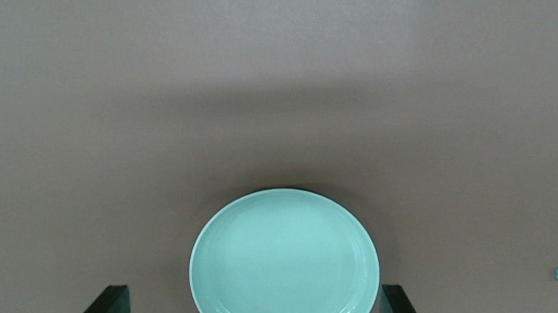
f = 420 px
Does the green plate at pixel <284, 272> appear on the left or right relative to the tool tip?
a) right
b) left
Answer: a) right
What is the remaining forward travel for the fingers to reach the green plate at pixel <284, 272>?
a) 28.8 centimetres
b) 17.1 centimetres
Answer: a) 28.8 centimetres
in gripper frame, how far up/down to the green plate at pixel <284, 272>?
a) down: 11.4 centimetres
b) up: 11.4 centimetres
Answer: a) down: 11.4 centimetres
